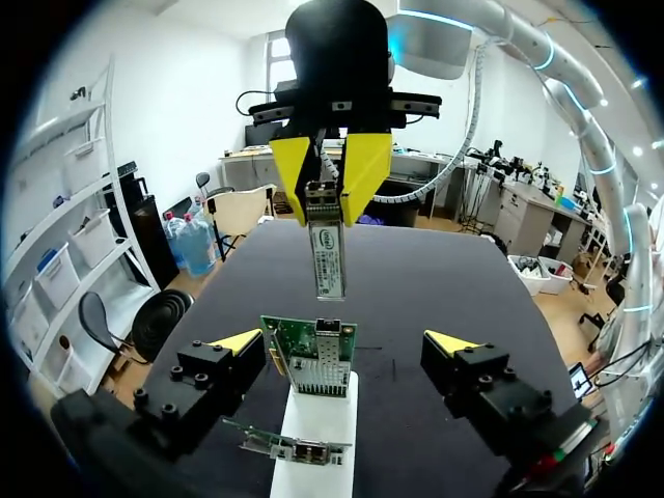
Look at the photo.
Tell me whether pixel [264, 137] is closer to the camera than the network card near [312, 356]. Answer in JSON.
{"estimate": false}
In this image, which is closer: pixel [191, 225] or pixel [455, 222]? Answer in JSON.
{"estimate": "pixel [191, 225]"}
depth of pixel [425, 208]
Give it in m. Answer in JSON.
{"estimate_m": 2.53}
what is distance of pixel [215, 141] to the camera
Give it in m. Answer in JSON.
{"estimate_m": 2.10}
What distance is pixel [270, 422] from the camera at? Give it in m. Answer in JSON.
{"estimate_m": 0.18}
